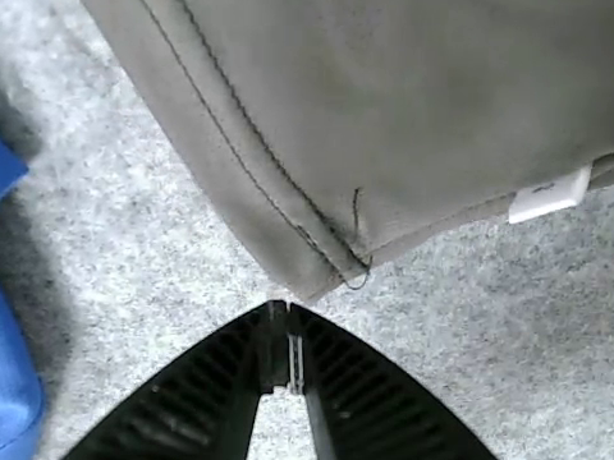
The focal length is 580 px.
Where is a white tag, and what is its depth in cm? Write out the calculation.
Position in the image: (548, 193)
Edge pixels: (508, 213), (589, 182)
Apparent size = √((589 - 508)² + (213 - 182)²) = 87 px
Actual size ≈ 2.0 cm
Depth = focal length × actual size / apparent size = 580 × 2.0 / 87 = 13.3 cm
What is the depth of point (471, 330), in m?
0.18
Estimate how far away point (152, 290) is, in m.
0.17
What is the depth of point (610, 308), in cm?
17.7
